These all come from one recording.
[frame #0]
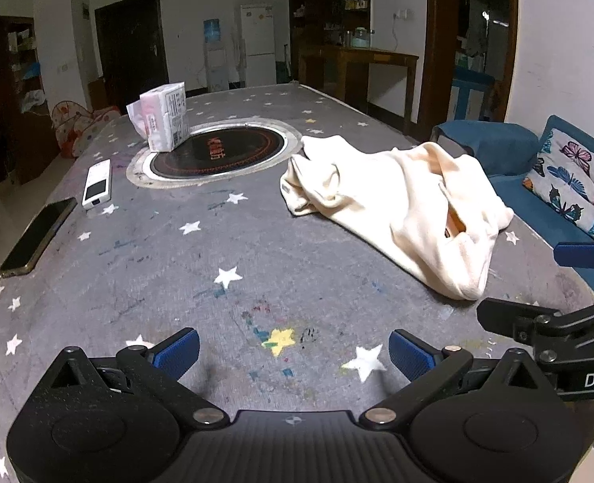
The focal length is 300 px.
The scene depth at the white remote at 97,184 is 37.3 cm.
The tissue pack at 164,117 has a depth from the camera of 45.0 cm.
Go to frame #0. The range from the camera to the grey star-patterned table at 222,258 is 25.7 cm.
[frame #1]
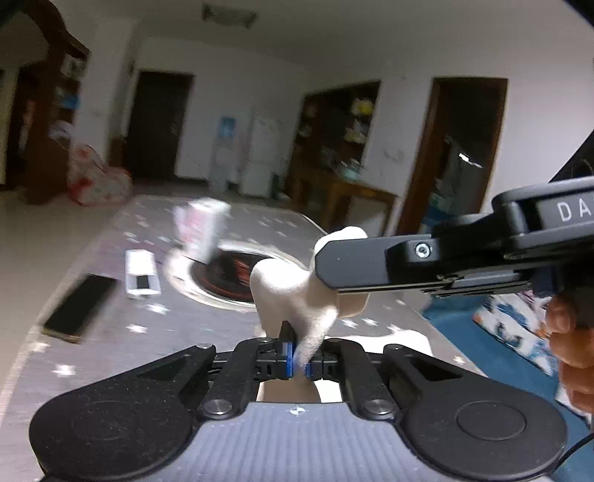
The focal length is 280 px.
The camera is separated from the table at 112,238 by 54.2 cm.
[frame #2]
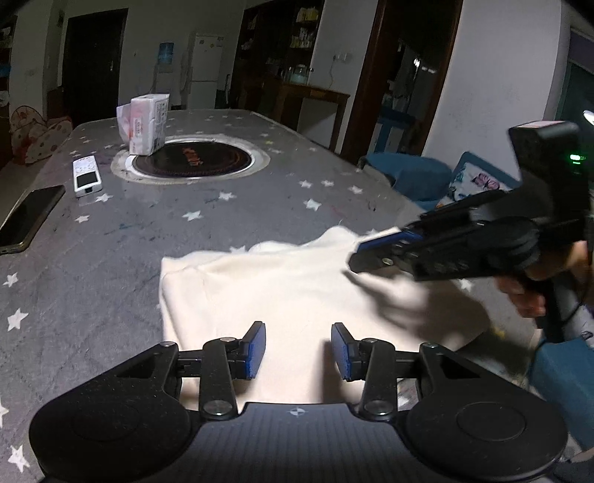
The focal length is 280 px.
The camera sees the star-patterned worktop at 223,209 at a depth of 33.2 cm.
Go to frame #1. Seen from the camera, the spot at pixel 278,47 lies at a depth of 381.6 cm.
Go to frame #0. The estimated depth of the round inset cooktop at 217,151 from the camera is 47.5 cm.
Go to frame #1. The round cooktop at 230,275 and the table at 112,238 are 31.7 cm apart.
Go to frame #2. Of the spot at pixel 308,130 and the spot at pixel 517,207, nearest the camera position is the spot at pixel 517,207.
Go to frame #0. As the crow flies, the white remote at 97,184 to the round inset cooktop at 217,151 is 21.0 cm.
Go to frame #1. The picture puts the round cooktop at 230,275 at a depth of 53.3 cm.
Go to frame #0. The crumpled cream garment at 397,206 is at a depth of 27.3 cm.
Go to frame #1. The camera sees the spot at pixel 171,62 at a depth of 334.5 cm.
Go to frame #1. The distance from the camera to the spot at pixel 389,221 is 263.7 cm.
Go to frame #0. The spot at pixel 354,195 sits 28.1 cm from the camera.
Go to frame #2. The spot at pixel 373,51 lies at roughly 187.0 cm from the camera.
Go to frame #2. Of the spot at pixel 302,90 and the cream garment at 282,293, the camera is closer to the cream garment at 282,293.
